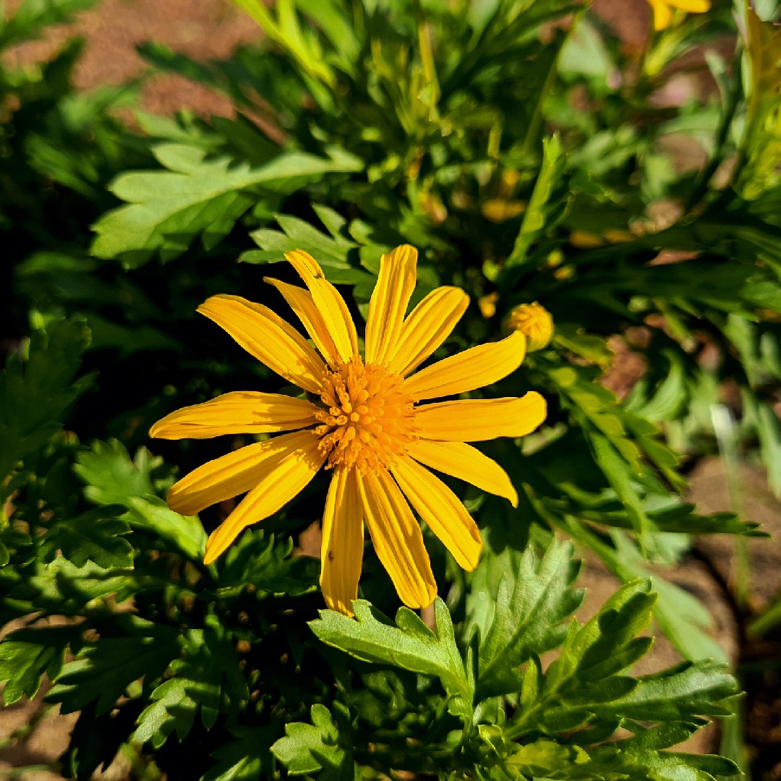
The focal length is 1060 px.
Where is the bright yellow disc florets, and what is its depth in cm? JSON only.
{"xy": [364, 416], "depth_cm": 14.6}
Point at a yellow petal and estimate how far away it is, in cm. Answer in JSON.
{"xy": [236, 416], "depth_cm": 14.4}
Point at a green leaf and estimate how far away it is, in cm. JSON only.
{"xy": [197, 200], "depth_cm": 17.7}
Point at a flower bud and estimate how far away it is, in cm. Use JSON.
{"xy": [532, 325], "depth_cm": 16.4}
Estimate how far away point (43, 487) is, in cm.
15.5
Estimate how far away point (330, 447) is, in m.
0.147
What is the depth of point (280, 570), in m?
0.152
